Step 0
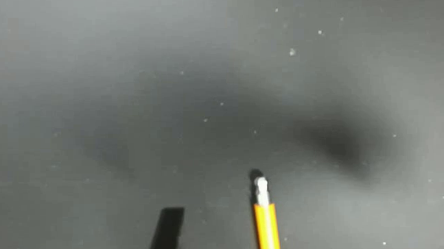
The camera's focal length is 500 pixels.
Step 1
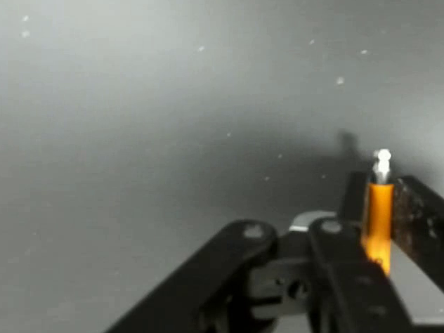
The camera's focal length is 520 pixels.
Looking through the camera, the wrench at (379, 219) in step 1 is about 13.3 centimetres away.
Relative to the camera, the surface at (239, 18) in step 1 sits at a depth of 17.3 centimetres.
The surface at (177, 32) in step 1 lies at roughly 17.6 centimetres from the camera.
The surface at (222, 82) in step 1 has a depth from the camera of 17.7 centimetres.
